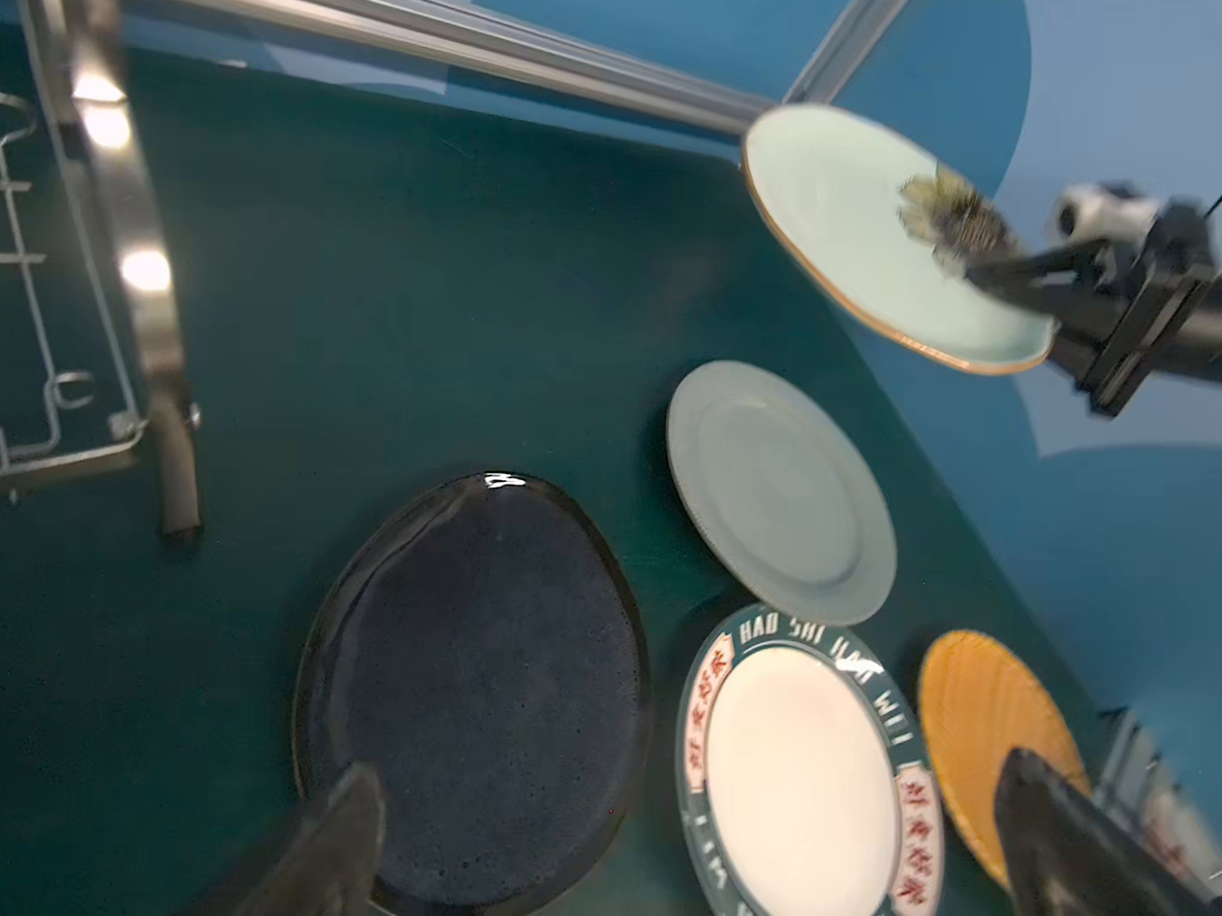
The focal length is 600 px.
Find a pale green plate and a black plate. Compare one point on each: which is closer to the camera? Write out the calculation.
Pale green plate: pixel (846, 224), depth ≈ 34.2 cm
Black plate: pixel (470, 696), depth ≈ 28.6 cm
Depths: 28.6 < 34.2
Closer: black plate
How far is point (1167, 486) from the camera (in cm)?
58.3
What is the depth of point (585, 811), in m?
0.288
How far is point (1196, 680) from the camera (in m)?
0.590
